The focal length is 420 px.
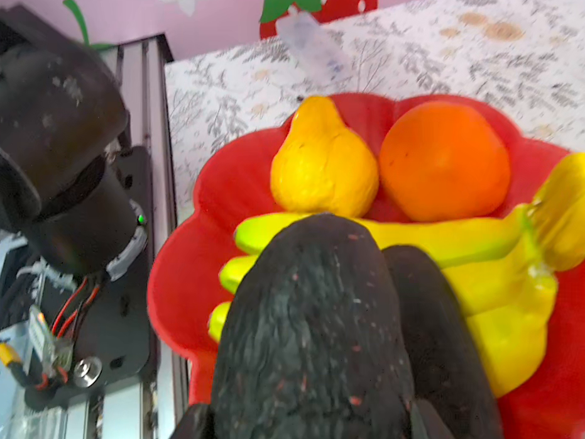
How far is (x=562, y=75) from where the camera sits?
370 mm

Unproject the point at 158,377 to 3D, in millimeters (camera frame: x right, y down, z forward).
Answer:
(-76, 83, 253)

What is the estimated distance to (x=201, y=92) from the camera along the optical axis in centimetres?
43.4

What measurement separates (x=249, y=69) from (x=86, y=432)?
13.32 inches

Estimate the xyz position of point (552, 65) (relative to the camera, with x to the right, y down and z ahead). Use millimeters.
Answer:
(247, -137, 380)

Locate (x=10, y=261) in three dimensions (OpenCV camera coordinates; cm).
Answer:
(-20.6, 2.7, 32.4)

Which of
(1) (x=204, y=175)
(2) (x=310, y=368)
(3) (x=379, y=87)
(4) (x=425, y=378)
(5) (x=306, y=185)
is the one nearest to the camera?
(2) (x=310, y=368)

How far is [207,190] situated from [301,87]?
0.190 metres

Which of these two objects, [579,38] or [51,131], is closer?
[51,131]

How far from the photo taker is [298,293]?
94 millimetres

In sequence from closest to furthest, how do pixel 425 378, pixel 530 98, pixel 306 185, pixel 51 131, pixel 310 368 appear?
pixel 310 368 < pixel 425 378 < pixel 51 131 < pixel 306 185 < pixel 530 98

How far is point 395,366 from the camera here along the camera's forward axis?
0.092 metres

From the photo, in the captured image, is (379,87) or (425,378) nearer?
(425,378)

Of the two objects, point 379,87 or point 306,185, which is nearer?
point 306,185

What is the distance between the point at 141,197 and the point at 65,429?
151 mm

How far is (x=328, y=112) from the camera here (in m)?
0.277

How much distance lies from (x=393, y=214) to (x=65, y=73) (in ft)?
0.637

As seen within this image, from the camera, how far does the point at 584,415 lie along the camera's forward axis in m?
0.166

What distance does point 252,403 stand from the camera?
0.085 meters

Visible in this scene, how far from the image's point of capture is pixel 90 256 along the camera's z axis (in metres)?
0.273

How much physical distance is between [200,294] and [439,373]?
5.42 inches

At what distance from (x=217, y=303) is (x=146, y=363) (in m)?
0.050

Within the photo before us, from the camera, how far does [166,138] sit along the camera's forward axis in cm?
40.2
